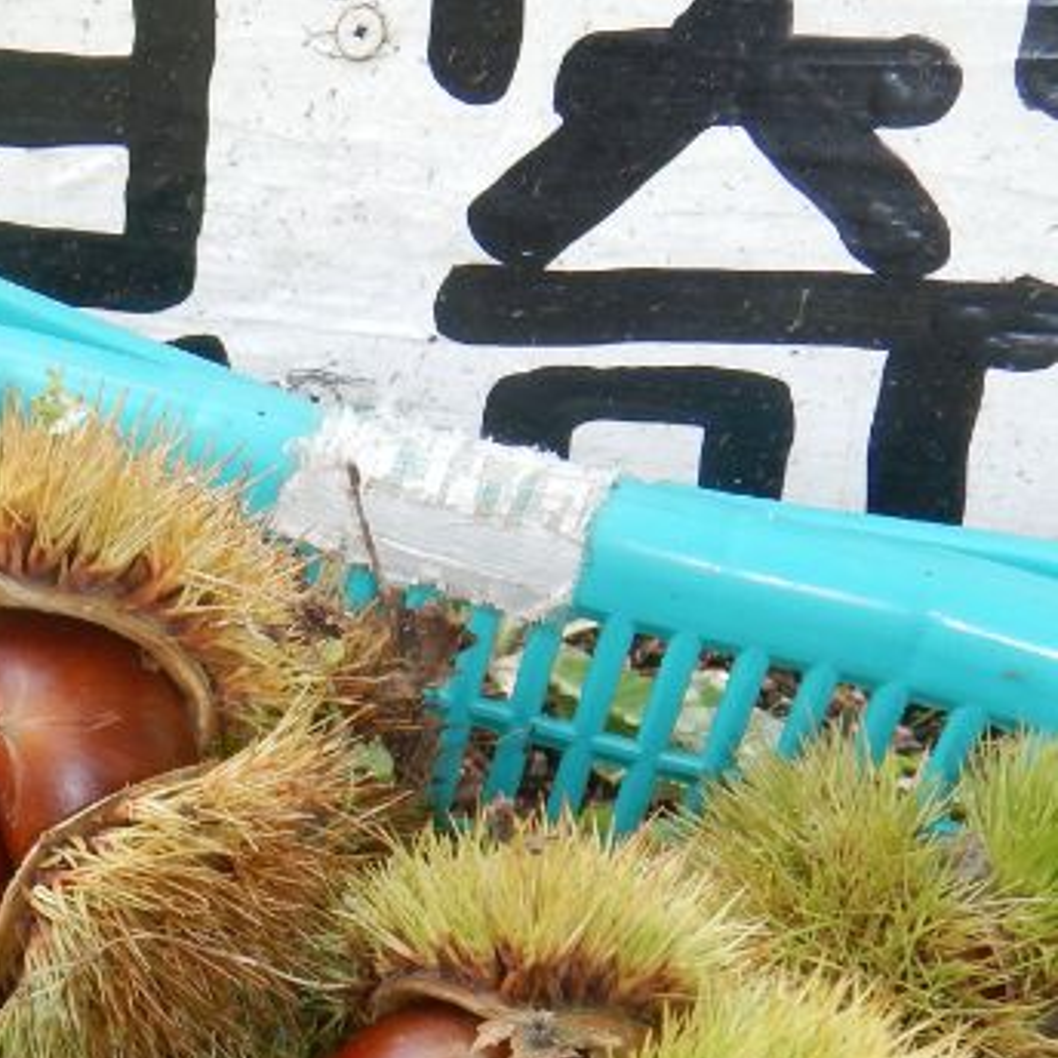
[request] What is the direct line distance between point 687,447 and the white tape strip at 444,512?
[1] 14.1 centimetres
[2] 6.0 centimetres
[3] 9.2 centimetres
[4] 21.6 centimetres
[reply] 1
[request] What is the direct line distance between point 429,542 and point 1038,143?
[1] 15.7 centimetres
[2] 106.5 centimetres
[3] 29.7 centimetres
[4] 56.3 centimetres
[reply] 1
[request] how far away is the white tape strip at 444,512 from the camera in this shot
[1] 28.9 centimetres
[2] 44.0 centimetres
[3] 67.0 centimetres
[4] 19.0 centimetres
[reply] 2
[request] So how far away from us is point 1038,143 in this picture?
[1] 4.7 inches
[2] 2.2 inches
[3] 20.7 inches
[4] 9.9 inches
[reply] 3
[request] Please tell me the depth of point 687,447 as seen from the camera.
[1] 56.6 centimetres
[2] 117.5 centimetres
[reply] 1
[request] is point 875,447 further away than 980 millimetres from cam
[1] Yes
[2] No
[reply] 2
